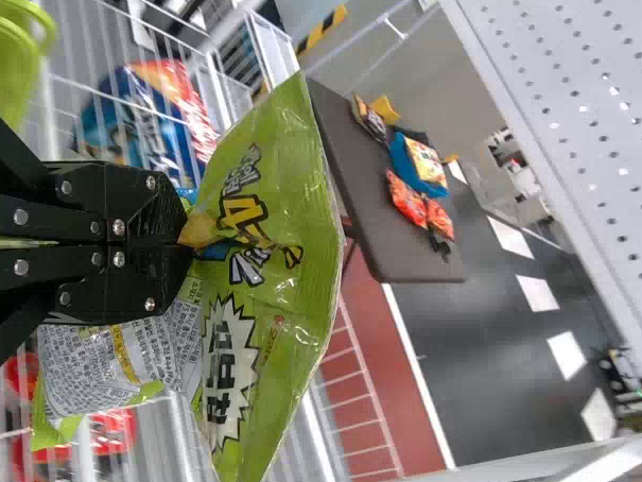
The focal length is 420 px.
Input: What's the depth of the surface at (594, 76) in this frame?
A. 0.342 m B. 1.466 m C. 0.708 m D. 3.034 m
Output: A
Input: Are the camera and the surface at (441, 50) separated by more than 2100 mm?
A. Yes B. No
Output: B
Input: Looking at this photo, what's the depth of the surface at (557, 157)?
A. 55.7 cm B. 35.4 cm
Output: B
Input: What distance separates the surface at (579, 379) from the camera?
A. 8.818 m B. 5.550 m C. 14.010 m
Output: B
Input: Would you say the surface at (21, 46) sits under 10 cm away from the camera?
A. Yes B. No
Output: B
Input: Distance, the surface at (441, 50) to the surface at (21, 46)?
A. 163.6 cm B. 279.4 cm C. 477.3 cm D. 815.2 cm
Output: A
